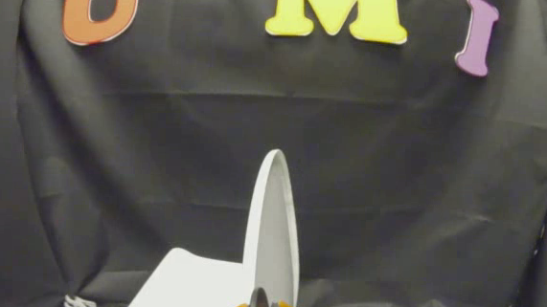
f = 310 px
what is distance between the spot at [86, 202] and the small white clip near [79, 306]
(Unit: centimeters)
56.8 centimeters.
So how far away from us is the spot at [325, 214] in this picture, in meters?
0.988 meters.
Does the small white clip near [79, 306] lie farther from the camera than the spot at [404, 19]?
Yes.
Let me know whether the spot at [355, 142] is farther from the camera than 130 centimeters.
No.
